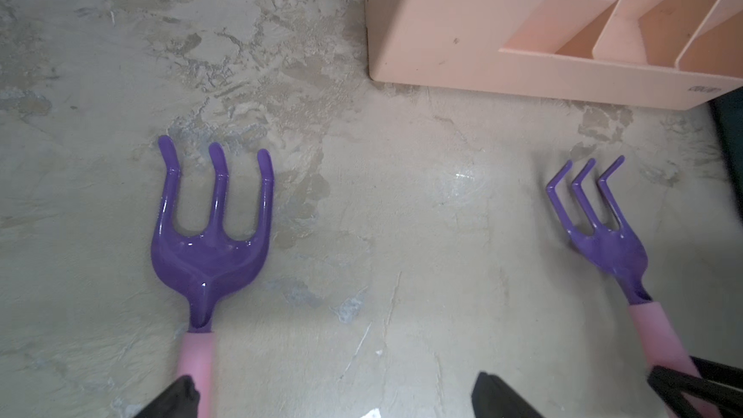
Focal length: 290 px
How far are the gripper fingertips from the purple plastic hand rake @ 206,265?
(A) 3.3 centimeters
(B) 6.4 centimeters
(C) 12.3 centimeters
(C)
